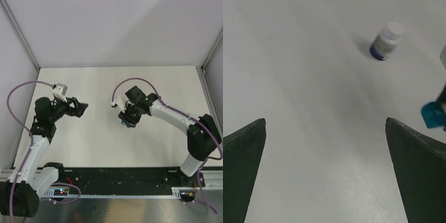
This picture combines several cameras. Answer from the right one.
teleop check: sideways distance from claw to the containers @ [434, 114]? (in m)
Right: 0.166 metres.
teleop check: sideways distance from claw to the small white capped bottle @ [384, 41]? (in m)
Right: 0.125 metres.
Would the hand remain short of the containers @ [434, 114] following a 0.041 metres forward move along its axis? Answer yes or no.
Yes.
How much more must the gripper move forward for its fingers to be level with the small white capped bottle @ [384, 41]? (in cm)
29.4 centimetres.
